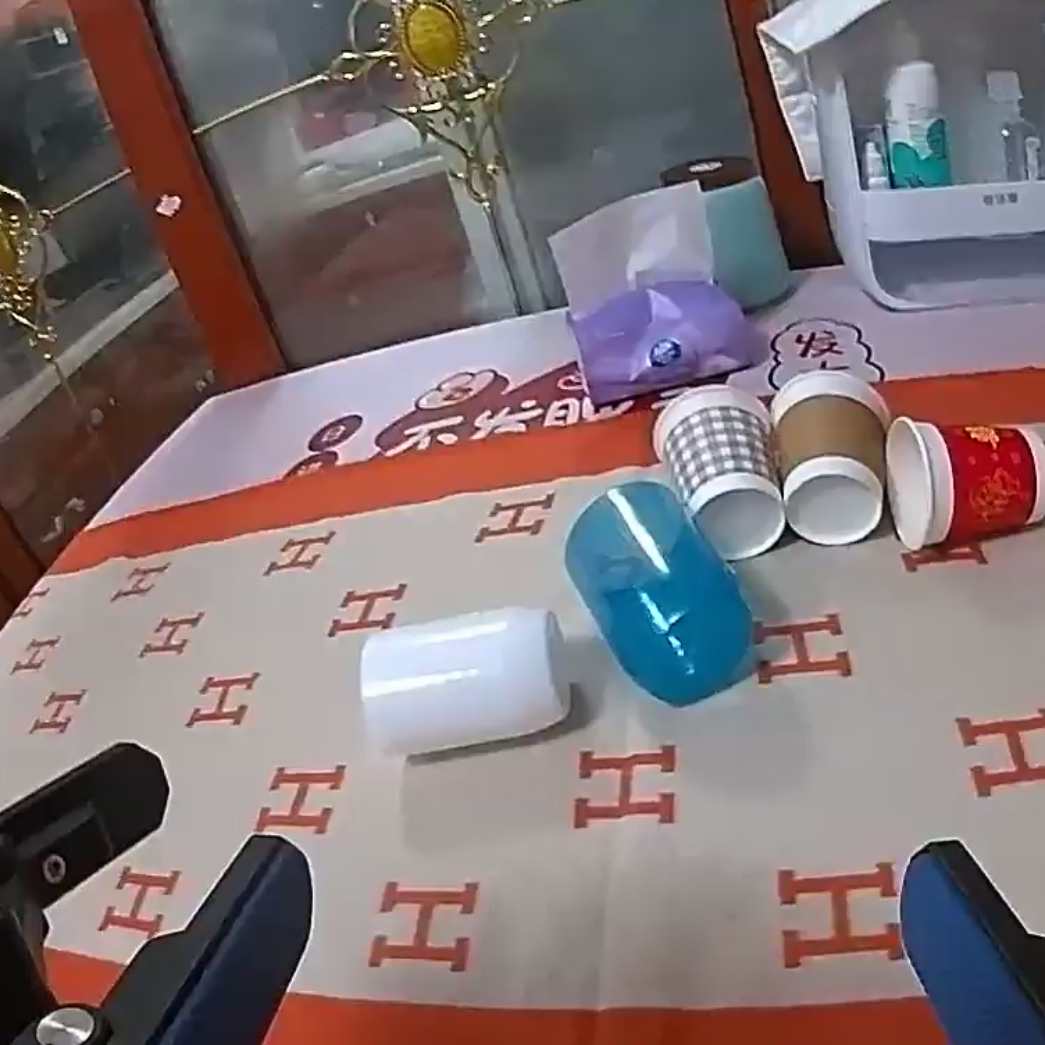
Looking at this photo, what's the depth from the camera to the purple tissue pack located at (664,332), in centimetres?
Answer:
About 64.3 cm
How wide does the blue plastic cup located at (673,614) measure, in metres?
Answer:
About 0.069 m
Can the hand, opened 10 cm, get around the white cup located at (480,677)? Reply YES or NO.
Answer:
YES
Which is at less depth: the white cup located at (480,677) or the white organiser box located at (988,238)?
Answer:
The white cup
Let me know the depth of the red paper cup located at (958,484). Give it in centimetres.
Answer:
About 41.0 cm
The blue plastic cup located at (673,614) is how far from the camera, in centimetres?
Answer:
About 38.7 cm
